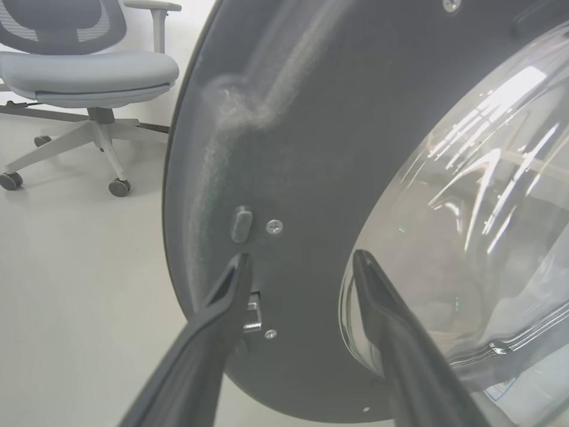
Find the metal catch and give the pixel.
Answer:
(252, 315)

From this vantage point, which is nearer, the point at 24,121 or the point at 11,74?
the point at 11,74

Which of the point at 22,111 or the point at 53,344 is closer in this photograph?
the point at 53,344

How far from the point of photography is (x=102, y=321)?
0.62 meters

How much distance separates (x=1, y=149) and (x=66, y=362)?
1.03 meters

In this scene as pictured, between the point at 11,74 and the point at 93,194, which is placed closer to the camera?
the point at 11,74

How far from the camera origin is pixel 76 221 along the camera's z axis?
85.8 cm

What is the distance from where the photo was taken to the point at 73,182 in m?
1.01

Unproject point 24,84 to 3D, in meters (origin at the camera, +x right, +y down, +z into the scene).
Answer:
(-0.657, -0.325, 0.772)

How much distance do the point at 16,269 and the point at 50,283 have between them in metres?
0.10

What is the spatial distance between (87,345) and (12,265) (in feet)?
1.05

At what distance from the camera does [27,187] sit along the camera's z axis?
975 mm

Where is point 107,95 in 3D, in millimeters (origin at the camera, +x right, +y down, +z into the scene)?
(-487, -326, 848)

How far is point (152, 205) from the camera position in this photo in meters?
0.94

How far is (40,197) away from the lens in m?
0.93

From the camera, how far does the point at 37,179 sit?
1011 mm

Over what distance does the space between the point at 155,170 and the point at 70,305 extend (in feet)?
1.87

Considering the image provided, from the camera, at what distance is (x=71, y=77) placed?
786 mm
